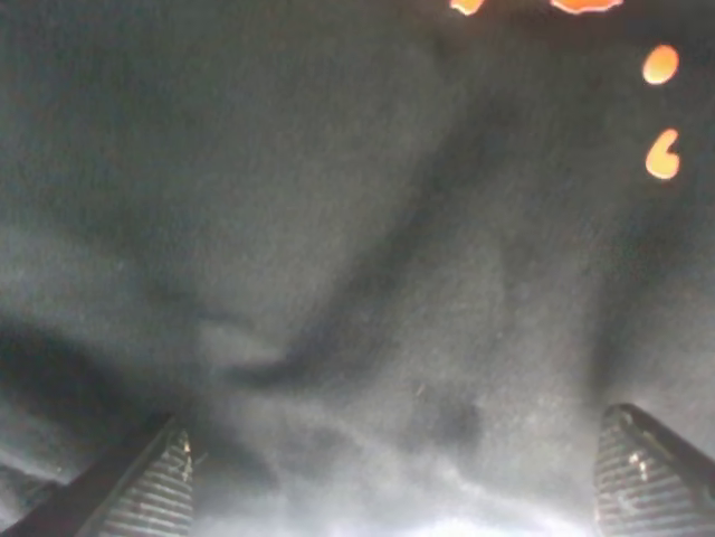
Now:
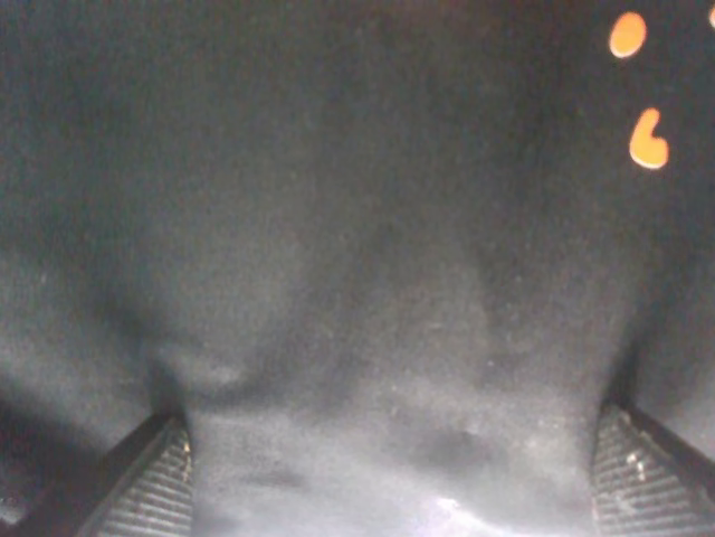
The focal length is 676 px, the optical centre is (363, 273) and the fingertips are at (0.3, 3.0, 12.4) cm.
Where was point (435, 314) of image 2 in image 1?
[460, 295]
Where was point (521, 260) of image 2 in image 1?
[537, 247]
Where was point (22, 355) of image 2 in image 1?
[98, 333]
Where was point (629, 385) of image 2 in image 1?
[624, 371]
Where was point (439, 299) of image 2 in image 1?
[465, 279]
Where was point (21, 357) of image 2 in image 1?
[97, 335]
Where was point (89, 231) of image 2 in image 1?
[163, 224]
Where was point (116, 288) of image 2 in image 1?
[183, 274]
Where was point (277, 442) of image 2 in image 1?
[311, 423]
